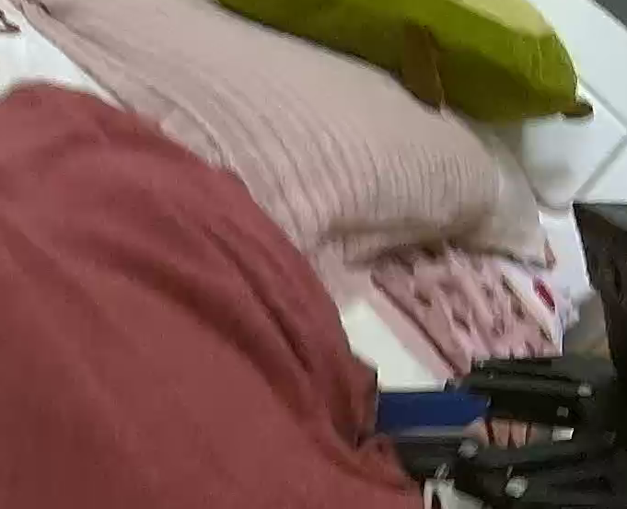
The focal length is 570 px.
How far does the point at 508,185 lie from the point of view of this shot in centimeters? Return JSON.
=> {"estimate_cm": 55.0}
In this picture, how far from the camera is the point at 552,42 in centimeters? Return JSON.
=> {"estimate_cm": 48.5}
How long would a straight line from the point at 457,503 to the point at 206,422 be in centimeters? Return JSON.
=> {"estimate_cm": 19.3}
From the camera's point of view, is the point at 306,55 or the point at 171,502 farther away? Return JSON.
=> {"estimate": "point at 306,55"}
